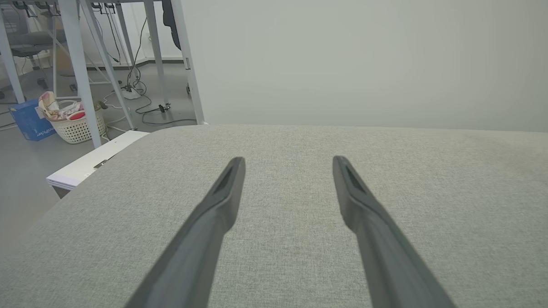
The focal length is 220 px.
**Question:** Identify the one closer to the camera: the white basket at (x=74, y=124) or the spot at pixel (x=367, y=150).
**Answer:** The closer one is the spot at pixel (x=367, y=150).

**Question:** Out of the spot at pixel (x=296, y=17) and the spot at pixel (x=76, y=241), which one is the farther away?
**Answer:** The spot at pixel (x=296, y=17) is deeper.

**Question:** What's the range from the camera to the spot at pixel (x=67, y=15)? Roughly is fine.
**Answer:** Depth: 0.77 metres.

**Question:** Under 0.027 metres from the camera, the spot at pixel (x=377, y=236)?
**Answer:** no

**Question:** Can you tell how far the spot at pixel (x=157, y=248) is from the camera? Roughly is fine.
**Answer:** It's roughly 0.23 metres from the lens.

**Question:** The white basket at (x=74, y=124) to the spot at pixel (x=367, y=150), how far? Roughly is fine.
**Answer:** It's about 1.47 metres.

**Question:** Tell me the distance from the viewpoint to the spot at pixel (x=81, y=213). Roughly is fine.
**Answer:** That's 0.28 metres.

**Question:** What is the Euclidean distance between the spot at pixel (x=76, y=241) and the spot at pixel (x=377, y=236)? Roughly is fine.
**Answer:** Roughly 0.32 metres in a straight line.

